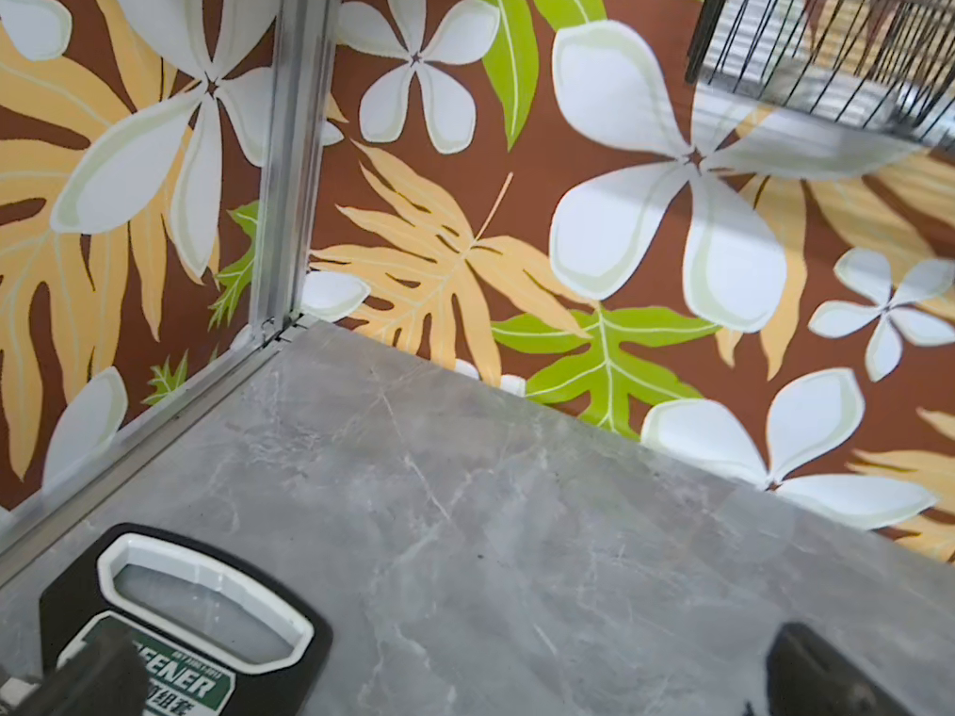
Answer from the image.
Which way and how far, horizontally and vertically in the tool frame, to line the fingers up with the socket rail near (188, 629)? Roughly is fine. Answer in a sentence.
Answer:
Shift 0.12 meters left and 0.17 meters down.
